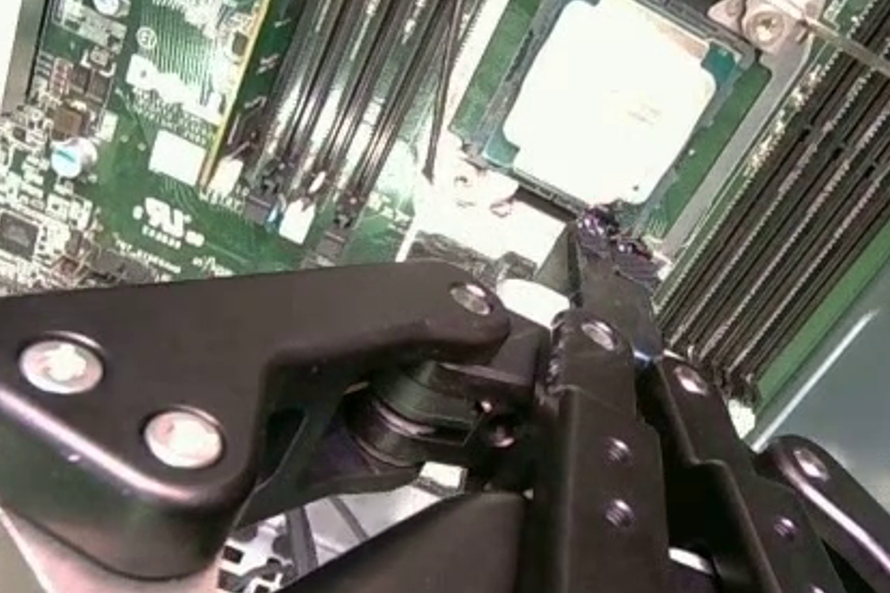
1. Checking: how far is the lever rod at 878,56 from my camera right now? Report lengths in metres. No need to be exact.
around 0.20 m
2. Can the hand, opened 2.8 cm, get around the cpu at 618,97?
no
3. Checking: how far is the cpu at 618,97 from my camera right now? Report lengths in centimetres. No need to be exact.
around 21 cm
